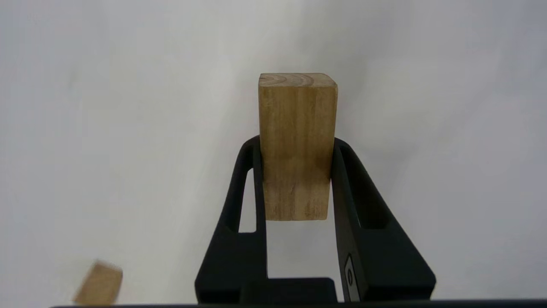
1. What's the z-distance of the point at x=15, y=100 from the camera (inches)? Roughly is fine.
7 inches
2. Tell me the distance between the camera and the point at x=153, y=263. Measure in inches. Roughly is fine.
9 inches
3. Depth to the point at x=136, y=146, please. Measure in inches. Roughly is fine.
8 inches
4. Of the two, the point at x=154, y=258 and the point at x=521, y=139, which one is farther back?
the point at x=154, y=258
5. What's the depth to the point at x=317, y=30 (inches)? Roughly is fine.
6 inches
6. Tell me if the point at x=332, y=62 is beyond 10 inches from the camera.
no
